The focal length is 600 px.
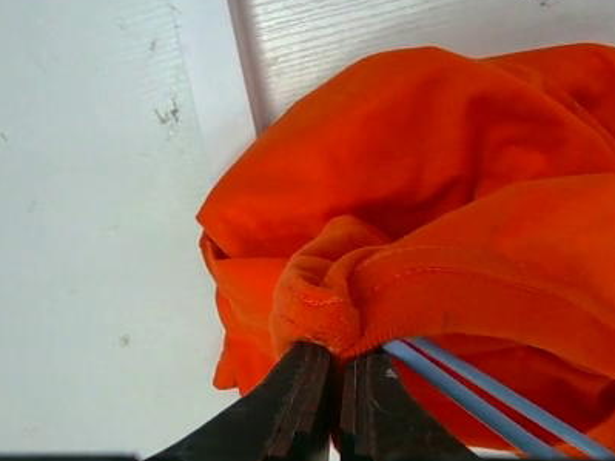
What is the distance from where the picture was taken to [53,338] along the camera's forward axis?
0.384m

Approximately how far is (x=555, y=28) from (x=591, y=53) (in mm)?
26

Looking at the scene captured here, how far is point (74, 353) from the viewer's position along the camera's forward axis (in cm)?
38.2

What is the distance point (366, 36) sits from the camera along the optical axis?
0.307 metres

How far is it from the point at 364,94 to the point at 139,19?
5.65 inches

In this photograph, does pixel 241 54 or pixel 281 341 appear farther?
pixel 241 54

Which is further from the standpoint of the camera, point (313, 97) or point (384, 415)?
point (313, 97)

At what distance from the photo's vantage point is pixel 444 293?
17.4 centimetres

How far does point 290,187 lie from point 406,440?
0.191m

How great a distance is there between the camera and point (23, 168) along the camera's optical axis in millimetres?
367

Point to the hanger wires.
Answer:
[515,403]

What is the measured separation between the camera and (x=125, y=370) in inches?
14.78

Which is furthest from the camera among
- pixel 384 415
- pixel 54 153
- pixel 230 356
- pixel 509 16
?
pixel 54 153

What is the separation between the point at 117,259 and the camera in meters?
0.363

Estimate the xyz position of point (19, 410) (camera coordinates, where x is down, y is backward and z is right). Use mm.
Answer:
(118, -400, -188)

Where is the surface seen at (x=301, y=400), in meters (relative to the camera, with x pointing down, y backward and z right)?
(0.030, -0.104, -0.001)

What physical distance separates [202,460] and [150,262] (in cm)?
29.5

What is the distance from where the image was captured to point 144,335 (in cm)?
36.8
